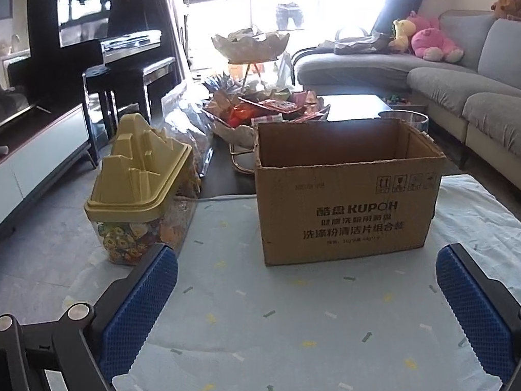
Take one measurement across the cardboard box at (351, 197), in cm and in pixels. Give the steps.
Real span ≈ 20.4 cm
Edge pixels: (348, 120), (354, 257)
Span in the image = √((354 − 348)² + (257 − 120)²) = 137 px
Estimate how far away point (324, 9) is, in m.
4.047
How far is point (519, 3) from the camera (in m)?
1.684
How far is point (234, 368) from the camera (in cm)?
25.9
